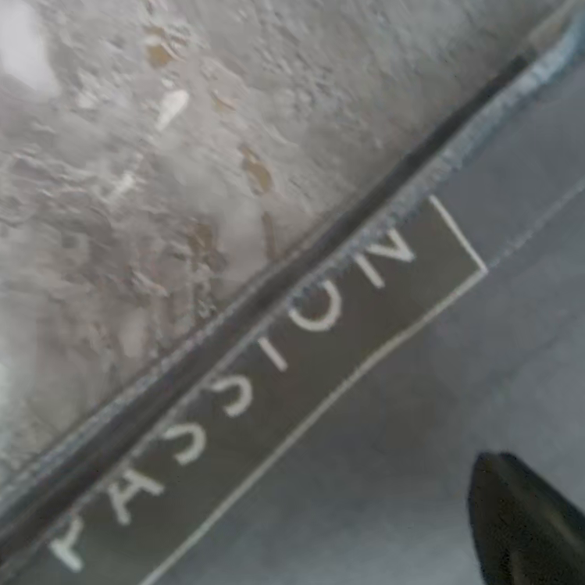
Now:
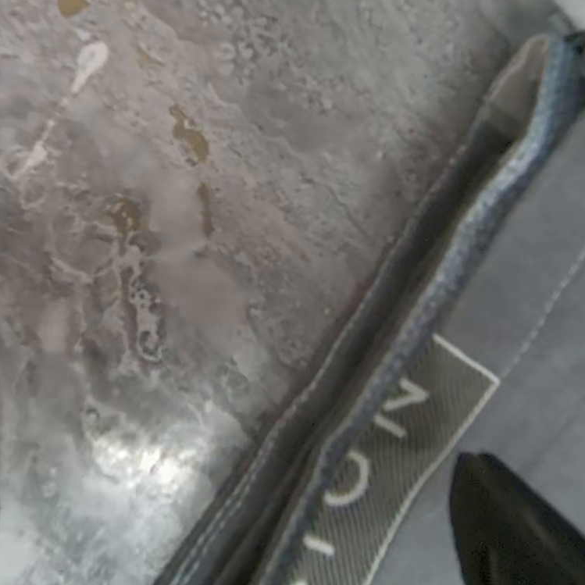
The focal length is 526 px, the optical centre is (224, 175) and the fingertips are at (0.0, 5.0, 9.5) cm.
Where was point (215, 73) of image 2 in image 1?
[278, 115]
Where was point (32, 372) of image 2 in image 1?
[114, 373]
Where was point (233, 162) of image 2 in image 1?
[294, 193]
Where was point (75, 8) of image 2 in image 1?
[162, 62]
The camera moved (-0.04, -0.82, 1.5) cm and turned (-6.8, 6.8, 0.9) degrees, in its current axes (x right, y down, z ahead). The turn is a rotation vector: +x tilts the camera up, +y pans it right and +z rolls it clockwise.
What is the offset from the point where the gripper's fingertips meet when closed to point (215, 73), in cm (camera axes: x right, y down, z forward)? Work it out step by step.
Same point in image 1: (278, 115)
Lens distortion: small
With the camera's turn undone = (278, 115) rotated by (6.8, -6.8, -0.9) degrees = (214, 51)
Shift in y = 51 - 73 = -22 px
Pixels from centre = 51 - 175 = -124 px
Depth = (focal length * move down - pixels from centre * move ahead) / shift = (526 * (-0.82) - (-124) * 1.5) / (-22) = (-431.32 - (-186)) / (-22) = -245.32 / (-22) = 11.2 cm
Right of the camera: about -0.2 cm
Down from the camera: about -2.0 cm
From the fingertips = (right, down, depth) - fingertips = (-0.2, -2.0, 11.2) - (0.0, 5.0, 9.5) = (-0.2, -7.0, 1.7) cm
Is that point where the fingertips would close? no
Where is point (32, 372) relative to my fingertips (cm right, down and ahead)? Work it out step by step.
Same point in image 1: (114, 373)
Lens distortion: small
With the camera's turn undone = (114, 373) rotated by (6.8, -6.8, -0.9) degrees = (55, 312)
Shift in y = 312 - 372 = -60 px
Pixels from centre = 312 - 175 = 137 px
Depth = (focal length * move down - pixels from centre * move ahead) / shift = (526 * (-0.82) - 137 * 1.5) / (-60) = (-431.32 - 205.5) / (-60) = -636.82 / (-60) = 10.6 cm
Right of the camera: about -3.9 cm
Down from the camera: about 3.7 cm
From the fingertips = (right, down, depth) - fingertips = (-3.9, 3.7, 10.6) - (0.0, 5.0, 9.5) = (-3.9, -1.3, 1.1) cm
Is that point where the fingertips would close? no
